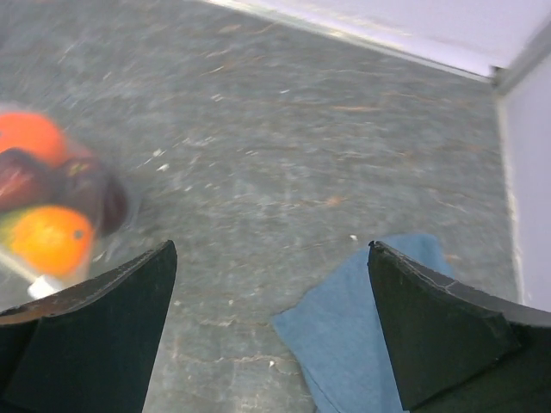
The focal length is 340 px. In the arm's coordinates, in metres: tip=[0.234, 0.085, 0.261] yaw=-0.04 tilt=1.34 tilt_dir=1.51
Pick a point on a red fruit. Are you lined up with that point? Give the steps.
Red fruit: at (27, 180)
Going straight down, the gripper lands at: (244, 320)
Gap right in the picture ≈ -0.187 m
Gap up in the picture ≈ 0.089 m
Picture right, in the arm's axes = (cos(yaw), sin(yaw)) = (cos(-0.04), sin(-0.04)) = (0.999, -0.040)
Picture up, in the arm's axes = (-sin(yaw), cos(yaw)) = (0.040, 0.999)
Move = gap right * picture right + gap up * picture up = -0.187 * (0.999, -0.040) + 0.089 * (0.040, 0.999) = (-0.183, 0.096) m
New position = tip + move = (0.234, 0.085) + (-0.183, 0.096) = (0.051, 0.181) m
Length of the move = sqrt((-0.183)^2 + 0.096^2) = 0.207 m
Lined up (within 0.02 m)? 0.207 >= 0.02, so no
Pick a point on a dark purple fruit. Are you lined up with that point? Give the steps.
Dark purple fruit: at (95, 193)
Going straight down, the gripper lands at: (244, 320)
Gap right in the picture ≈ -0.151 m
Gap up in the picture ≈ 0.102 m
Picture right, in the arm's axes = (cos(yaw), sin(yaw)) = (cos(-0.04), sin(-0.04)) = (0.999, -0.040)
Picture up, in the arm's axes = (-sin(yaw), cos(yaw)) = (0.040, 0.999)
Move = gap right * picture right + gap up * picture up = -0.151 * (0.999, -0.040) + 0.102 * (0.040, 0.999) = (-0.147, 0.108) m
New position = tip + move = (0.234, 0.085) + (-0.147, 0.108) = (0.087, 0.193) m
Length of the move = sqrt((-0.147)^2 + 0.108^2) = 0.182 m
Lined up (within 0.02 m)? 0.182 >= 0.02, so no
